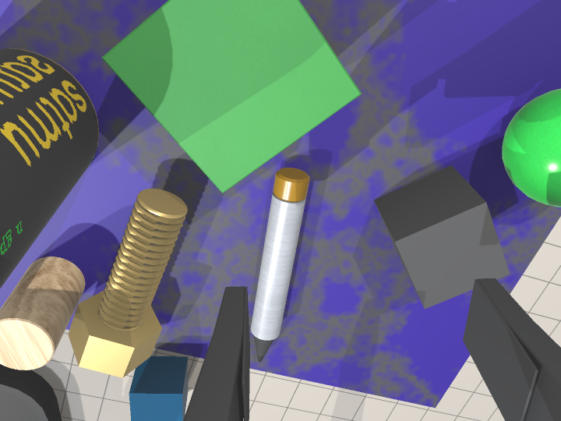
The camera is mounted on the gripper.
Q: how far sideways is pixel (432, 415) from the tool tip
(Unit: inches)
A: right 2.4 inches
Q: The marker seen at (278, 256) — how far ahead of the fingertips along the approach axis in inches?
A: approx. 2.2 inches
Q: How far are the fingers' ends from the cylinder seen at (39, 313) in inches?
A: approx. 4.6 inches
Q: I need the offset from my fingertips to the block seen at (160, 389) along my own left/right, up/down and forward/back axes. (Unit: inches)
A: left 3.0 inches, then down 3.0 inches, then forward 1.8 inches
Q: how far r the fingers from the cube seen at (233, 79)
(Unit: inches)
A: approx. 3.1 inches
